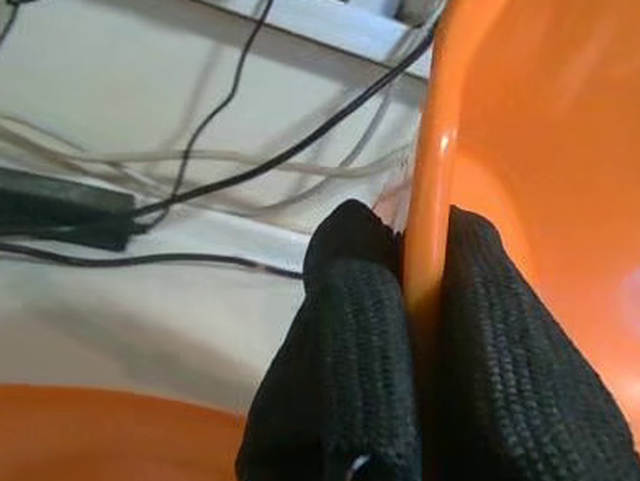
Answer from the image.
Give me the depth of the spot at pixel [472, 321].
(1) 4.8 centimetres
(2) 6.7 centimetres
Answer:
(2)
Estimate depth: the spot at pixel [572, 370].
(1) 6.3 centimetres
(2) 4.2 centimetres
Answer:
(1)
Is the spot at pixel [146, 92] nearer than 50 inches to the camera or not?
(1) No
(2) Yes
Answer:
(2)
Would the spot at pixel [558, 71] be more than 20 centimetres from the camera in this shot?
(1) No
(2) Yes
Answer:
(1)
